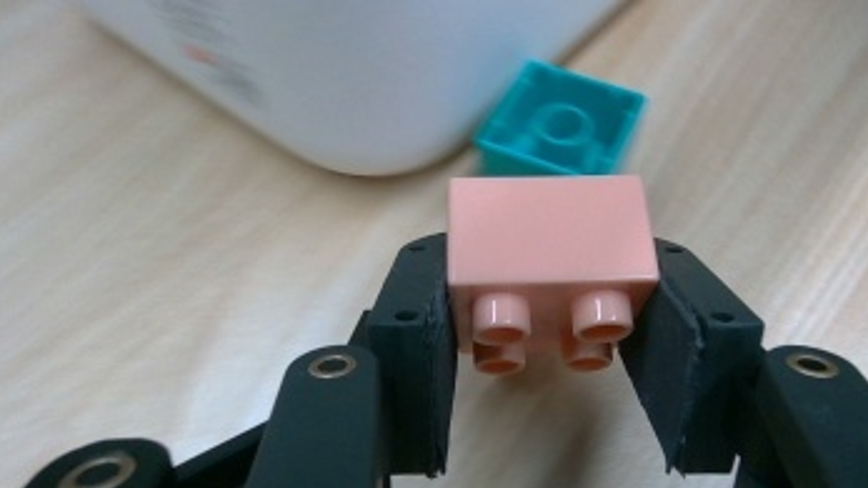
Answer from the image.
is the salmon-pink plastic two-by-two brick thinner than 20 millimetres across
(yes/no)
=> No.
